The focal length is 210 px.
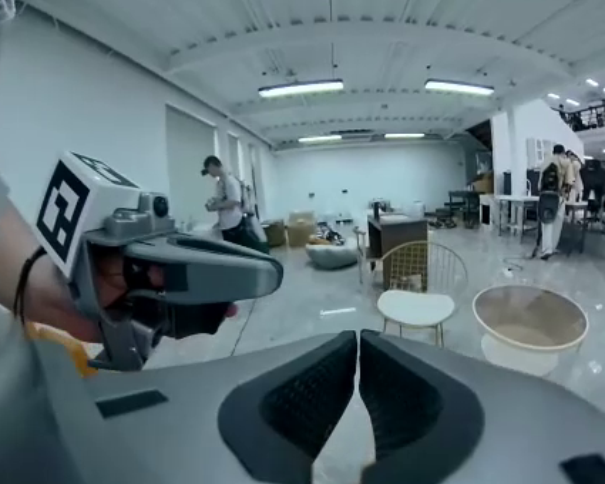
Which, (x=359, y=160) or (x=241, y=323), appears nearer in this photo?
(x=241, y=323)

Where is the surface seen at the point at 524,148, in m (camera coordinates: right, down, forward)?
(4.489, -1.918, 2.647)

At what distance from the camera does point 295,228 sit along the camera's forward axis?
4545 mm

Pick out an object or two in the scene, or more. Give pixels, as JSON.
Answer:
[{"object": "round glass table", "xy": [528, 326]}, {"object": "gold wire chair", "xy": [417, 288]}]

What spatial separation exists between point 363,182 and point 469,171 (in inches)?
118.34

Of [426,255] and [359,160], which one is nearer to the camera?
[426,255]

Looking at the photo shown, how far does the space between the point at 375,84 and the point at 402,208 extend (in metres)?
3.109

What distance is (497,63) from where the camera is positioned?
1.639m

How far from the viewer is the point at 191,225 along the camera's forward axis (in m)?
3.145

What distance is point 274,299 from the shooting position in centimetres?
238.1

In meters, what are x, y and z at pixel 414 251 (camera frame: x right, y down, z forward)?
(1.054, 0.104, 1.839)

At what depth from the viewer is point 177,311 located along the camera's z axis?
0.585 ft

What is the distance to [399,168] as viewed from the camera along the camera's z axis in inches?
189.68

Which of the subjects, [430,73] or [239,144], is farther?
[239,144]

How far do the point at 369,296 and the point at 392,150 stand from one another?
13.833ft

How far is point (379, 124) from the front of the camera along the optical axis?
449.7cm

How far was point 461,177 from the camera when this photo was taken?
4464mm

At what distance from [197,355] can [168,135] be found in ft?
8.697
